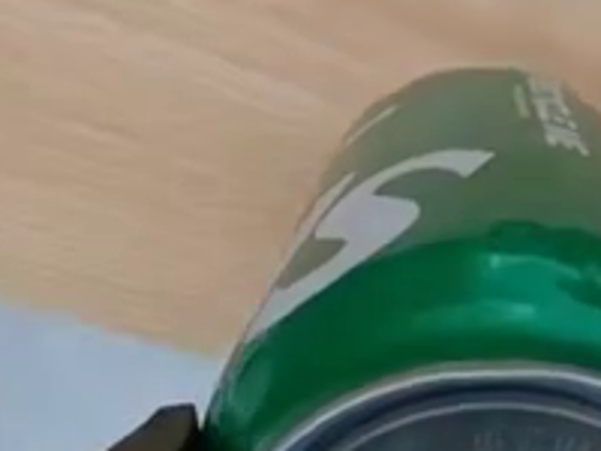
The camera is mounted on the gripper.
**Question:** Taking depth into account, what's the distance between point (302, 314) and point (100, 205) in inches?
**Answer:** Roughly 6.7 in.

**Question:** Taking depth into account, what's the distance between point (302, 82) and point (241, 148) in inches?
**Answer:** Roughly 0.9 in.

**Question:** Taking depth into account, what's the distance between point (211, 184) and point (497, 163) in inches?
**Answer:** Roughly 5.8 in.

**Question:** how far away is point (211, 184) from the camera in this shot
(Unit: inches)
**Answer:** Around 9.9 in.

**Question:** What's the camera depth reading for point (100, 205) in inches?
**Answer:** I'd say 9.9 in.

